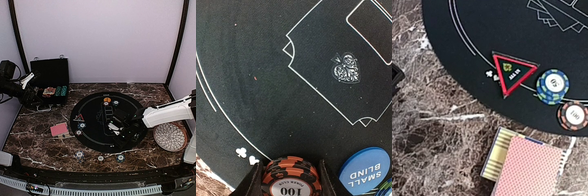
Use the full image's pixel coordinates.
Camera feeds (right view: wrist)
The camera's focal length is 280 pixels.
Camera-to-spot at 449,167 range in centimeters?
34.1 cm
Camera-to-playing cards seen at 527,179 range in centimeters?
30.4 cm
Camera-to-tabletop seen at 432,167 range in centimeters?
34.0 cm
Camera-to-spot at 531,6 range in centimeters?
42.2 cm
